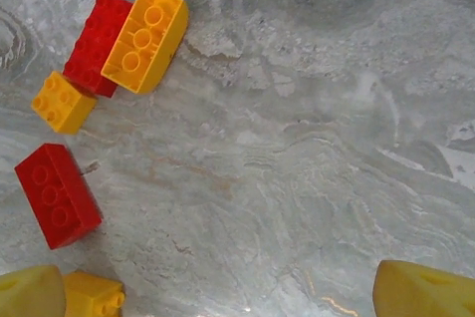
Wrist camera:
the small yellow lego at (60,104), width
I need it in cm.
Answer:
3.6
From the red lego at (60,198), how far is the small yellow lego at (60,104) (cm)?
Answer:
6.3
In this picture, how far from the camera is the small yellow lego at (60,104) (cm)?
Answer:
26.3
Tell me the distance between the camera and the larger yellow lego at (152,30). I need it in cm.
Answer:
24.5
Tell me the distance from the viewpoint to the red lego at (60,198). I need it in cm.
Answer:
25.4
